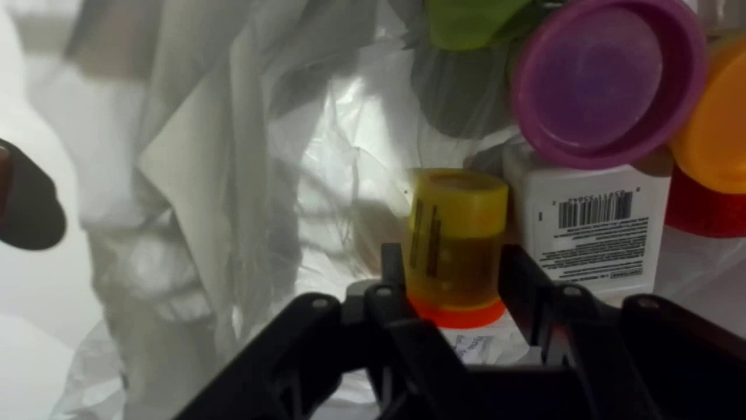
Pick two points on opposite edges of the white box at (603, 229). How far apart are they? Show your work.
Physical size ≈ 6.1 cm
Edge pixels: (515, 209), (660, 243)
Apparent size = √((660 − 515)² + (243 − 209)²) = 149 px
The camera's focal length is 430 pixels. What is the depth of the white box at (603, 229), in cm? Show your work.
Depth = focal length × physical size ÷ apparent size = 430 × 6.1 ÷ 149 = 17.6 cm
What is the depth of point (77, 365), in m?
0.260
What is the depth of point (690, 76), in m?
0.118
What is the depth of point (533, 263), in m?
0.147
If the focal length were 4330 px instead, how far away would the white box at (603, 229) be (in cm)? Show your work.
Depth = focal length × physical size ÷ apparent size = 4330 × 6.1 ÷ 149 = 177.3 cm
